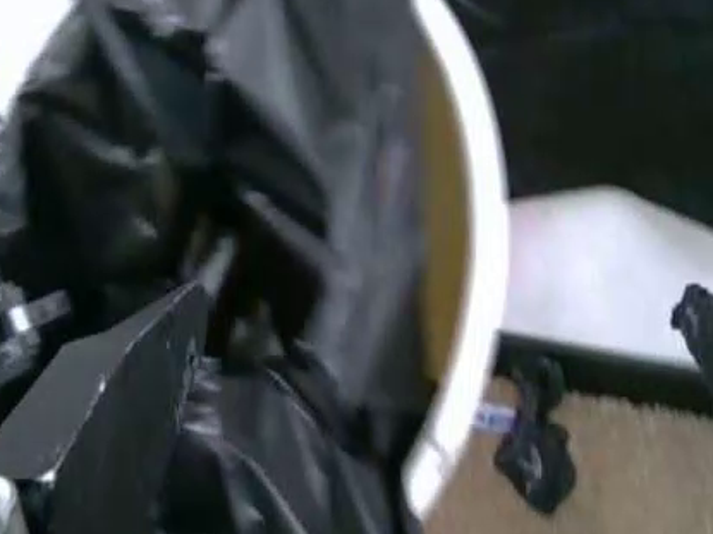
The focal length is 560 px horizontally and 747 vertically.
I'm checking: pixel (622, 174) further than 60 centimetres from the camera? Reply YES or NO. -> NO
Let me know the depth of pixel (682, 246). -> 47.5 centimetres
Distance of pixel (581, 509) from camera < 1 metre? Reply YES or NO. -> YES
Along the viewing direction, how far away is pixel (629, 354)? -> 55.9 centimetres
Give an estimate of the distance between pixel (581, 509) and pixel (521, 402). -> 10.5 centimetres
